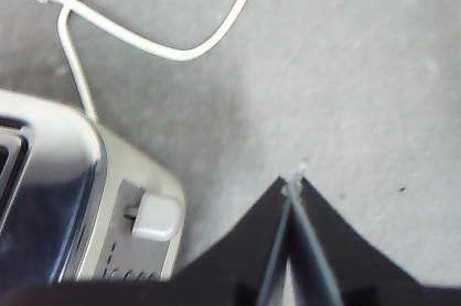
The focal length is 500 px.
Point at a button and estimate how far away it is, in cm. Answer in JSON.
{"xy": [160, 212], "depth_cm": 30.8}
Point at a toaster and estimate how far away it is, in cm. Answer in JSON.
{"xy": [50, 199], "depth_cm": 27.3}
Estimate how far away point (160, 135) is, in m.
0.47
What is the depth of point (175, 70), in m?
0.50
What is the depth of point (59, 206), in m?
0.27
